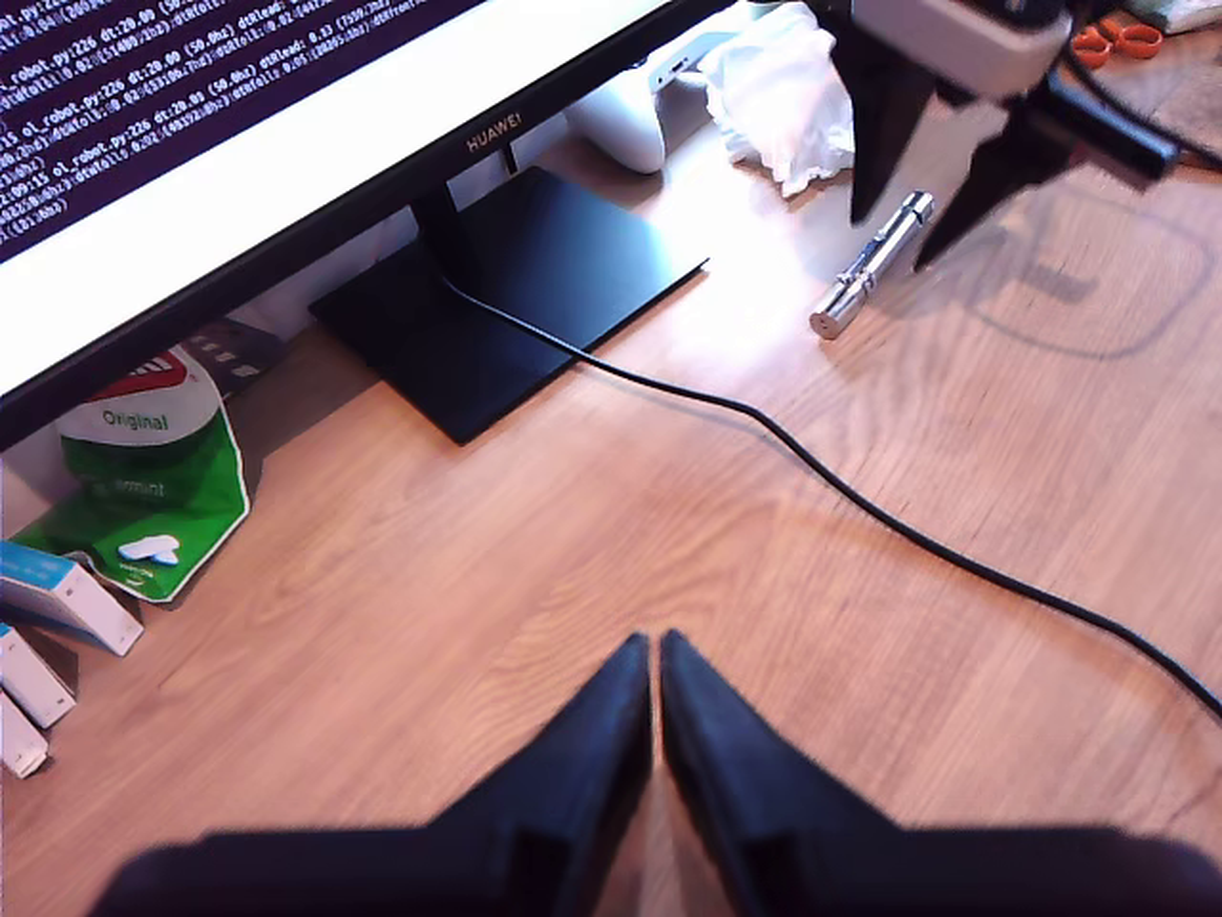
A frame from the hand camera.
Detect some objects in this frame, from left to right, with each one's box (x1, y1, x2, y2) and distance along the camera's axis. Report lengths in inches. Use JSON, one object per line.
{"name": "black computer monitor", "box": [0, 0, 726, 449], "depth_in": 13.1}
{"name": "small white box", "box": [0, 623, 76, 728], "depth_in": 14.3}
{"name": "small white box", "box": [0, 693, 50, 778], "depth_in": 14.3}
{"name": "small white box", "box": [0, 541, 143, 655], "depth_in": 14.4}
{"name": "green plastic bag", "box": [15, 348, 250, 602], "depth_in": 18.0}
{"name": "white game controller", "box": [565, 67, 666, 174], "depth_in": 22.3}
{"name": "crumpled white tissue", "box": [699, 2, 855, 197], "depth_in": 21.2}

